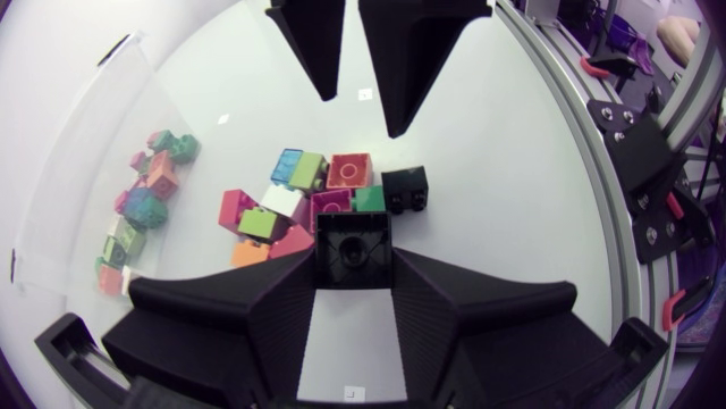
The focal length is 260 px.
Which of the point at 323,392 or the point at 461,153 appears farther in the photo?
the point at 461,153

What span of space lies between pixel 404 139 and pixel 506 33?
0.27 meters

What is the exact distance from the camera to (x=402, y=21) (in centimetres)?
8.0

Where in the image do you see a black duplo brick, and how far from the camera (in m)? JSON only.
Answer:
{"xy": [354, 241], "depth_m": 0.102}

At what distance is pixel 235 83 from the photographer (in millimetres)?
355

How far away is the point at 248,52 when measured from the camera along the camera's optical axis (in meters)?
0.40

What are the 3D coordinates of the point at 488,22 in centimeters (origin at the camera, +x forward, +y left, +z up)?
(30.7, -21.6, 25.9)

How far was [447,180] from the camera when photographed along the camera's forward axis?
202 mm

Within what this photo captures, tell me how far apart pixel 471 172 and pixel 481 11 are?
15.2 cm

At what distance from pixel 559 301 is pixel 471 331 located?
0.02m

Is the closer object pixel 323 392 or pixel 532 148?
pixel 323 392

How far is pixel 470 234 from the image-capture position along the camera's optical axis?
0.582ft

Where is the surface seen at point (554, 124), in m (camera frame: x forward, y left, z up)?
(0.202, -0.210, 0.063)

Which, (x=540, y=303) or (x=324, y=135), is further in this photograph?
(x=324, y=135)

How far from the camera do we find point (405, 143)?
22.9cm

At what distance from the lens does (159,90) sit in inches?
8.41

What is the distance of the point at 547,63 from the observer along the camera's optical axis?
214 mm

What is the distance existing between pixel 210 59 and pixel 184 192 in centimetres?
34.5
